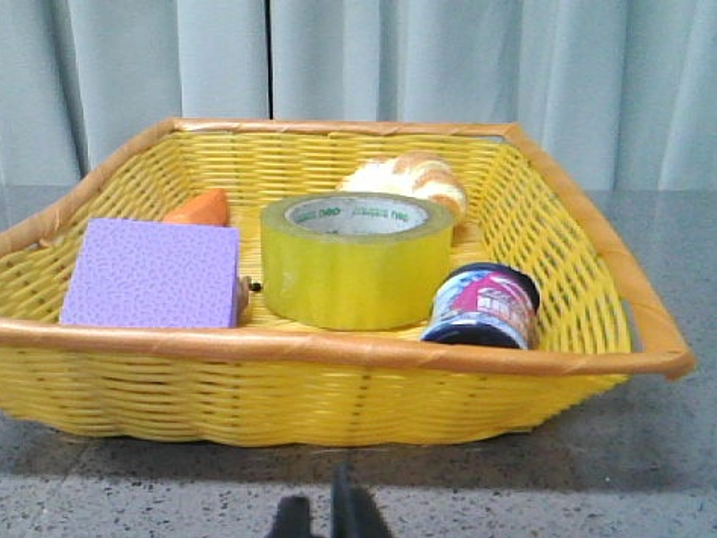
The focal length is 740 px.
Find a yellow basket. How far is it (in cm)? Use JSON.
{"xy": [288, 385], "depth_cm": 26.2}
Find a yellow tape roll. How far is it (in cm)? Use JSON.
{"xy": [358, 258], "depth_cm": 38.5}
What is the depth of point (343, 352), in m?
0.24
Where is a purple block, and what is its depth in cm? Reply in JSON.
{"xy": [153, 275], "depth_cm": 28.3}
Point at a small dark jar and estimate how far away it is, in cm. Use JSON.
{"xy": [482, 306], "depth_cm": 30.2}
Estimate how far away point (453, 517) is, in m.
0.26
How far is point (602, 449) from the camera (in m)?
0.30
